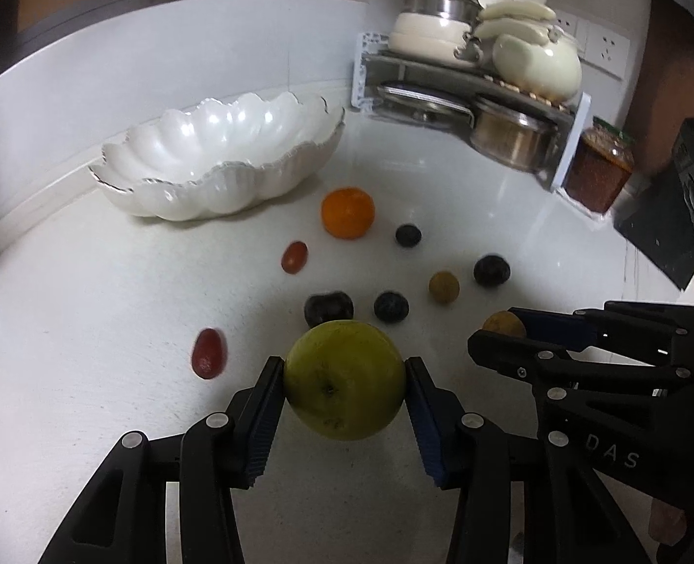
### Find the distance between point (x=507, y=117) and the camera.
approximately 14 in

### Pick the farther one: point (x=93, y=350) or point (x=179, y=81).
point (x=179, y=81)

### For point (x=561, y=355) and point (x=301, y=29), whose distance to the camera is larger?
point (x=301, y=29)

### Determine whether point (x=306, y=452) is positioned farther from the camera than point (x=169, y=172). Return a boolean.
false

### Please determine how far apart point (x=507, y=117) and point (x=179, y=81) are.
approximately 19 in

